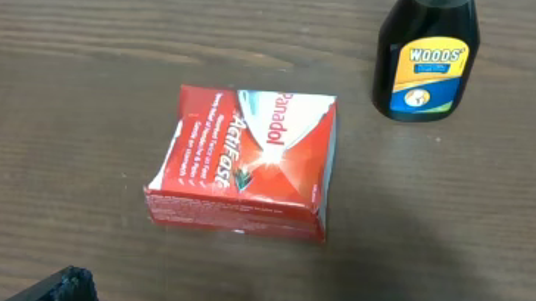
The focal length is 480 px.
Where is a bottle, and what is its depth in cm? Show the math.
Pixel: (429, 39)
Opposite edges: (394, 7), (479, 36)
Size in the image = √((479 - 394)² + (36 - 7)²) = 90 px
Real size ≈ 4.5 cm
Distance from the camera = focal length × real size / size in the image = 480 × 4.5 / 90 = 24.0 cm
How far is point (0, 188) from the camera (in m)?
0.255
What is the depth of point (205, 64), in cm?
31.8
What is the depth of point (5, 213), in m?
0.246
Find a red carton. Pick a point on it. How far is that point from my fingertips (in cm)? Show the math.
Where the fingertips would meet: at (308, 289), depth ≈ 9.5 cm
Red carton: at (242, 179), depth ≈ 21.9 cm
Ahead = object depth - fingertip depth = 21.9 - 9.5 = 12.4 cm
Right of the fingertips ≈ -3.2 cm
Down from the fingertips ≈ -0.7 cm
Total distance = √(ahead² + right² + down²) = √(12.4² + (-3.2)² + (-0.7)²) = 12.8 cm
